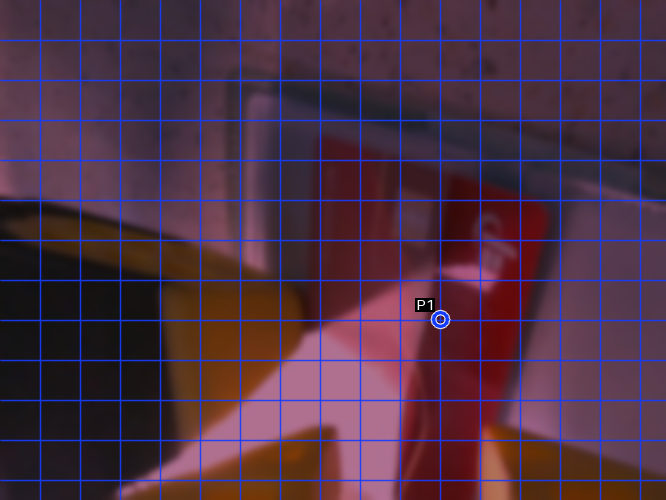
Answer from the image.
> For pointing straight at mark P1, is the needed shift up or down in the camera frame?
up
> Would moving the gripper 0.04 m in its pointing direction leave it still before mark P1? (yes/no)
no
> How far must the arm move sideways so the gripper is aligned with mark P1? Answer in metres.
right: 0.007 m
